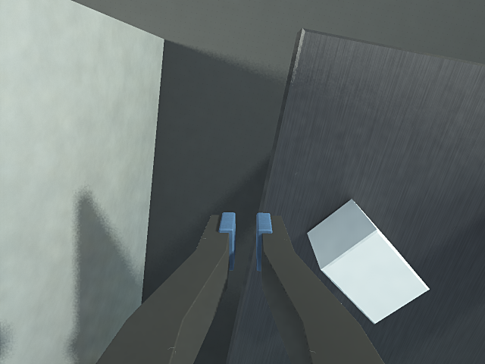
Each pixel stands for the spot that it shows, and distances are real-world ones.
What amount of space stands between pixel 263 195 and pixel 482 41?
0.876m

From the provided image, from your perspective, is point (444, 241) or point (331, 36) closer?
point (331, 36)

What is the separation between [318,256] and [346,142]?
90 millimetres

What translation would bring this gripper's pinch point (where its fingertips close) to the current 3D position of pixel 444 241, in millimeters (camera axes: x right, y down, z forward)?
(172, 29, 126)

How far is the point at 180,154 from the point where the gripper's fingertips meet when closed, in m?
0.796

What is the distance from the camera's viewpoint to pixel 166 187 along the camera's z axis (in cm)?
94.3

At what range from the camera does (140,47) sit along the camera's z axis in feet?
2.128

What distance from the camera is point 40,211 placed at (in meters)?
0.399

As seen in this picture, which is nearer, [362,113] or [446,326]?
[362,113]

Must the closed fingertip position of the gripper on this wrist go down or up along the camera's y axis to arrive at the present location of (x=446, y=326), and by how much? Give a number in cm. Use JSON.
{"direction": "down", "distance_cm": 11.5}

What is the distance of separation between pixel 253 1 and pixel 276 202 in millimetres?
698

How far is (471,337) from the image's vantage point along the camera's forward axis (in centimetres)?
29.9

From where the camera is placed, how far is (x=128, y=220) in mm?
773

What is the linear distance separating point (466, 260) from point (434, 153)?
0.107m

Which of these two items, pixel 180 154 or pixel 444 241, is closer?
pixel 444 241

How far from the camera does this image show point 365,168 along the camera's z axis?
0.805 ft

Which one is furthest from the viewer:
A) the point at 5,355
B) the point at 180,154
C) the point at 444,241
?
the point at 180,154

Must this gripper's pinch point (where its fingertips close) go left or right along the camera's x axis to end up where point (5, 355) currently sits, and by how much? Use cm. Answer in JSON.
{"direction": "left", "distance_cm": 29.2}

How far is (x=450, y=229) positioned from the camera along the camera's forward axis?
262 mm

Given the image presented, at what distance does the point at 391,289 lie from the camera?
0.712 ft

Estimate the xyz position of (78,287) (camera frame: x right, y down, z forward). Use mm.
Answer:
(-293, 189, 551)

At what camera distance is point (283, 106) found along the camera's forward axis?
242 mm

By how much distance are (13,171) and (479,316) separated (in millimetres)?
494

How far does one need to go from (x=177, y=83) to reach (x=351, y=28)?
0.475 m

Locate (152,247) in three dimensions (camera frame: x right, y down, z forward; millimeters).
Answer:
(-295, 213, 1012)

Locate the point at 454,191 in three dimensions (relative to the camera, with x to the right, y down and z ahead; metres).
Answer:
(0.173, 0.008, 0.251)

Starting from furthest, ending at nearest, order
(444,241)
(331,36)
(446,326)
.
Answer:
1. (446,326)
2. (444,241)
3. (331,36)
